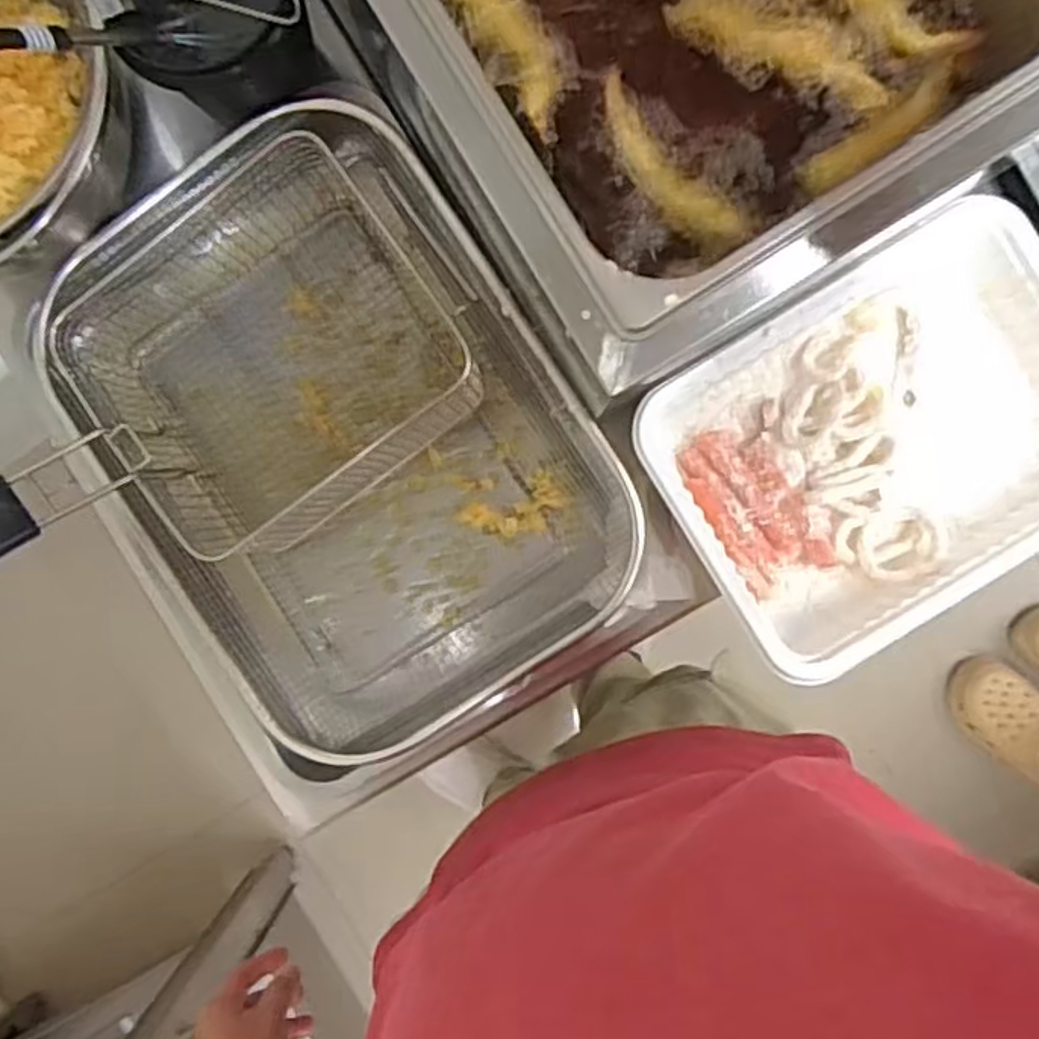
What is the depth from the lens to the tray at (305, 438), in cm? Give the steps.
Opposite edges: (164, 183), (502, 692)
Real span across the line of sight ≈ 39.9 cm
Apparent span = √((502 - 164)² + (692 - 183)²) = 611 px
Focal length ≈ 890 px
Distance = focal length · real span / apparent span = 890 · 39.9 / 611 = 58.1 cm
